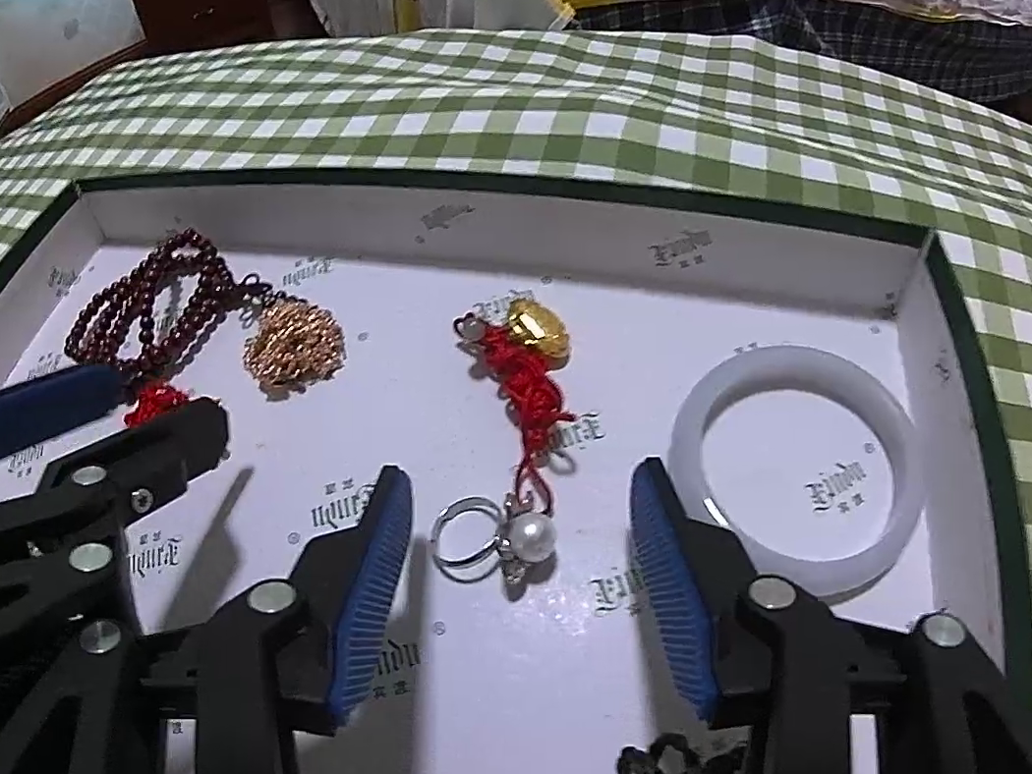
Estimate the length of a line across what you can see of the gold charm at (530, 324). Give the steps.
Actual span ≈ 1.9 cm
Edges: (508, 311), (569, 347)
Span in pixels = √((569 − 508)² + (347 − 311)²) = 71 px
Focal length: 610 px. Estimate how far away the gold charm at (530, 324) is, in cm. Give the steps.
Depth = focal length × actual span ÷ span in pixels = 610 × 1.9 ÷ 71 = 16.3 cm
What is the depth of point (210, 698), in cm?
5.4
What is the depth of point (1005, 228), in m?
0.18
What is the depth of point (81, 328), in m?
0.18
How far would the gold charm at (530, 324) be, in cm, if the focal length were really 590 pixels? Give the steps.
Depth = focal length × actual span ÷ span in pixels = 590 × 1.9 ÷ 71 = 15.8 cm
